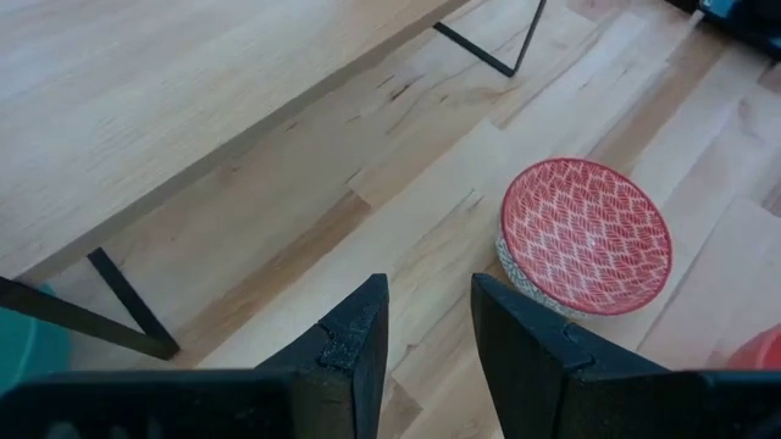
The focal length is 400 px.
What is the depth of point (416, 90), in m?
0.410
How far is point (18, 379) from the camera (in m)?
0.207
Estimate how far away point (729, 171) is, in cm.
38.6
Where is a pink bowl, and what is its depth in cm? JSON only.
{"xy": [583, 227], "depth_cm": 33.6}
